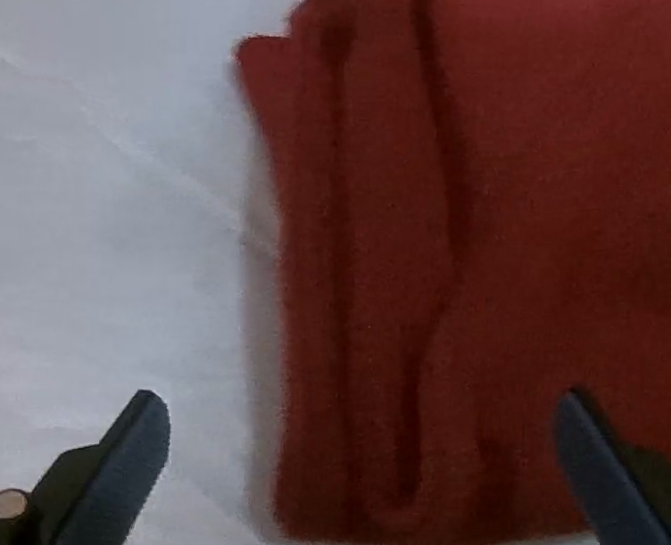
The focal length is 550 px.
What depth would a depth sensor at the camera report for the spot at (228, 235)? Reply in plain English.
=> Somewhere near 20.8 centimetres.
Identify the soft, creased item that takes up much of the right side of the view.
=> A folded piece of fabric
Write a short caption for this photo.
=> A gripper's two fingers hover over a folded red cloth on a pale surface.
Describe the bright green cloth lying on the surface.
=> The cloth is dark red, not green.
